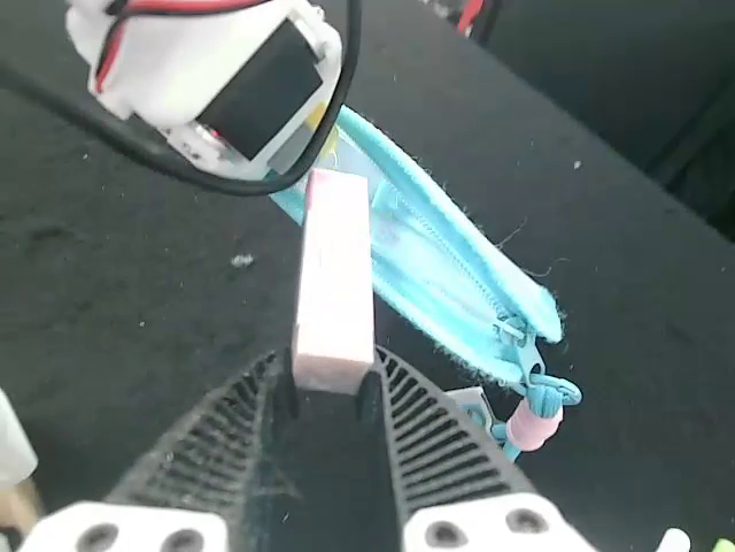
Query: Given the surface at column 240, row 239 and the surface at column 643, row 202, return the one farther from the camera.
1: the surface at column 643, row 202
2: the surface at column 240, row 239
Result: 1
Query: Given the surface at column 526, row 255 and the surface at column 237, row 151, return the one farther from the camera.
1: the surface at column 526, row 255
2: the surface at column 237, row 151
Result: 1
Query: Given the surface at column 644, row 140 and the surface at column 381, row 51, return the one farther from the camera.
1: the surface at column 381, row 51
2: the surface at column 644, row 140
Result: 2
